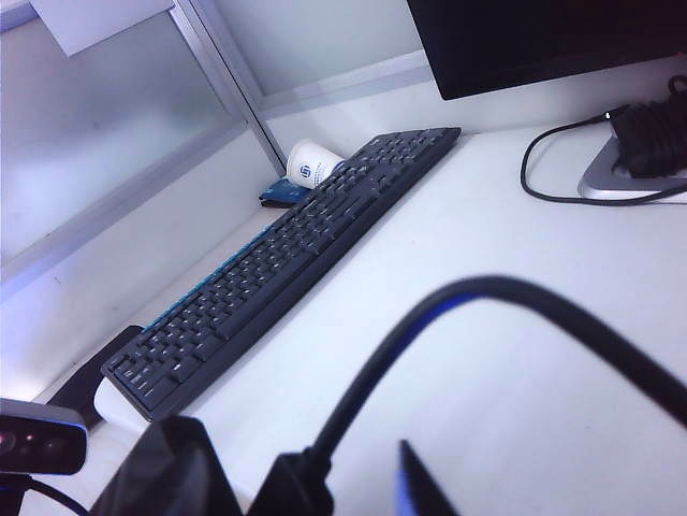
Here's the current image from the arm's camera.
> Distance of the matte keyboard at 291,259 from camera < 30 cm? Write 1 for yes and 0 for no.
0
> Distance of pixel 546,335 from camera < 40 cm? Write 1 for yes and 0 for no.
1
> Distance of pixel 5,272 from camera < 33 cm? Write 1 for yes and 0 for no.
0
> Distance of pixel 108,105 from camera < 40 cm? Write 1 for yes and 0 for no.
0
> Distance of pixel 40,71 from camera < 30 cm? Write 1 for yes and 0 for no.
0
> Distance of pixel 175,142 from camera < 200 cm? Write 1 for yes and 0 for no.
1
